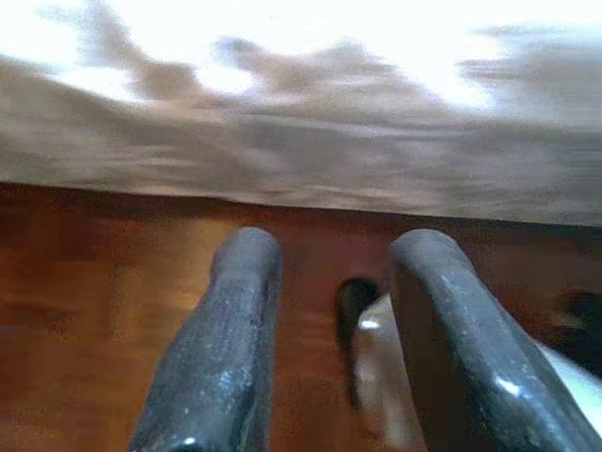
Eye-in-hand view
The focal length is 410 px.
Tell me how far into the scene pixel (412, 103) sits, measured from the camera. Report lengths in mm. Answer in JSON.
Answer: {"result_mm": 253}
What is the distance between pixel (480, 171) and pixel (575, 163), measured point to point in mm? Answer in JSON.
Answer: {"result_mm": 63}
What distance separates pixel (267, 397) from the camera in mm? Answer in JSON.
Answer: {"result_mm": 65}
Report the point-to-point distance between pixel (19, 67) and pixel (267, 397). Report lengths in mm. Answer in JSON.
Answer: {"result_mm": 308}
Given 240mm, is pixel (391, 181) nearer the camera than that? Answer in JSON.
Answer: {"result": false}
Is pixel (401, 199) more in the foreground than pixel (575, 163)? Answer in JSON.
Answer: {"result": false}
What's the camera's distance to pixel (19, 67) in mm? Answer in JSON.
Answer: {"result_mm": 272}
